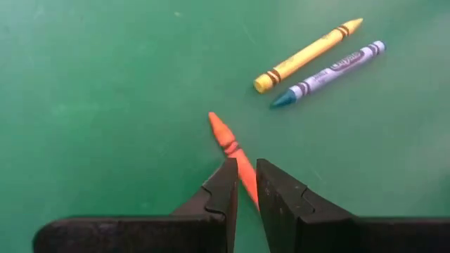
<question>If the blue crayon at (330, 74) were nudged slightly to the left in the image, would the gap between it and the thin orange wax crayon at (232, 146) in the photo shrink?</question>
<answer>yes</answer>
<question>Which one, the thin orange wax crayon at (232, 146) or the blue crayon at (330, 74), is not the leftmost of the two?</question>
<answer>the blue crayon</answer>
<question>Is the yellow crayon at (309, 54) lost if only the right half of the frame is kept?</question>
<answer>no</answer>
